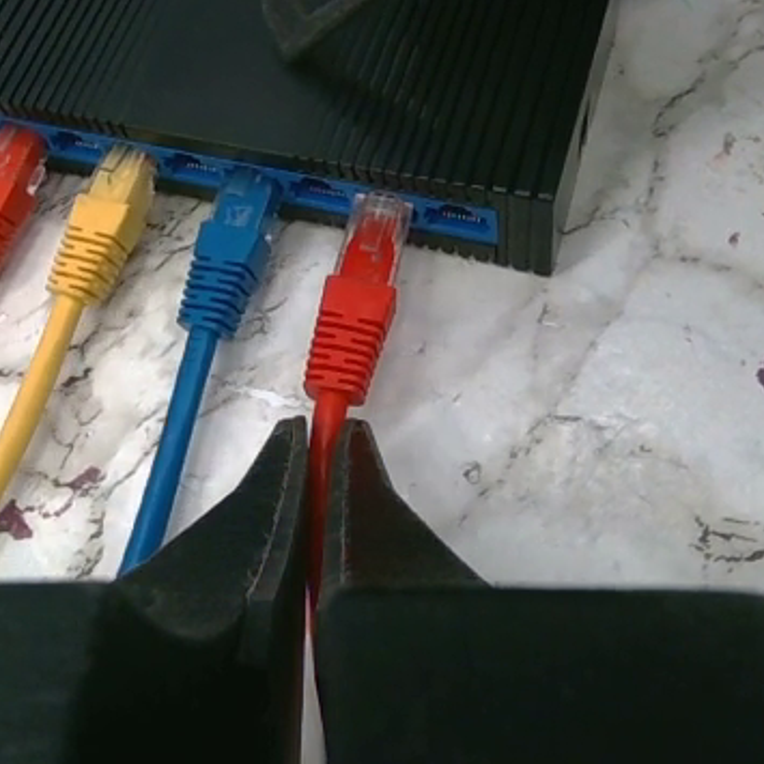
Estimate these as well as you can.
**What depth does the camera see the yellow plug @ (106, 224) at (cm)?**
17.5

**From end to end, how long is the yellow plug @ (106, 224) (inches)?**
1.4

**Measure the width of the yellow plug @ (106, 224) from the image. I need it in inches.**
0.6

